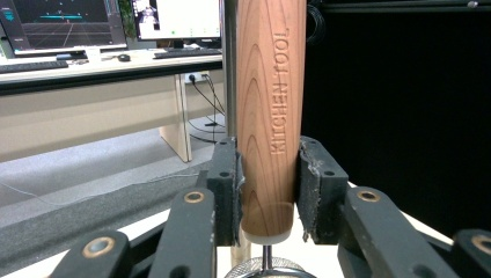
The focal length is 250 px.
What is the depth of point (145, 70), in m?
0.977
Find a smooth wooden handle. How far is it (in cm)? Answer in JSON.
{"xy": [271, 19], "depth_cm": 8.1}
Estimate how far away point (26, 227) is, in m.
1.289
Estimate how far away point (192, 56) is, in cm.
154.9
